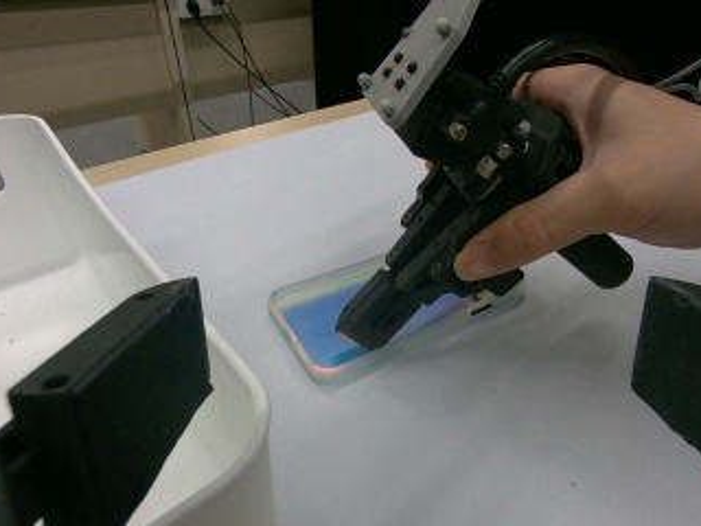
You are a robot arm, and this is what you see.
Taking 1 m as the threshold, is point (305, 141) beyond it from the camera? No.
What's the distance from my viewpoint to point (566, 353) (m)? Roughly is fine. I'd estimate 0.25 m.
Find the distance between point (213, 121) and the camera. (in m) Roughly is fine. It's about 1.74 m away.
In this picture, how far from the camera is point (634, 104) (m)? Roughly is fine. Depth: 0.17 m.
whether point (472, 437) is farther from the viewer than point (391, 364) No.
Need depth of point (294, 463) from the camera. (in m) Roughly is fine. Around 0.20 m.
